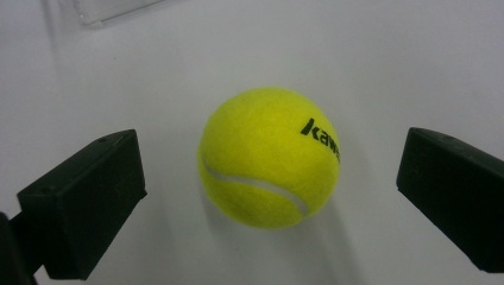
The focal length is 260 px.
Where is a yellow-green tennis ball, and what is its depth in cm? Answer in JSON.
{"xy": [268, 151], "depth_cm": 9.4}
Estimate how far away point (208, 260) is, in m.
0.147
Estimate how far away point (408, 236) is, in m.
0.147
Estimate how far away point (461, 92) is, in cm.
16.6
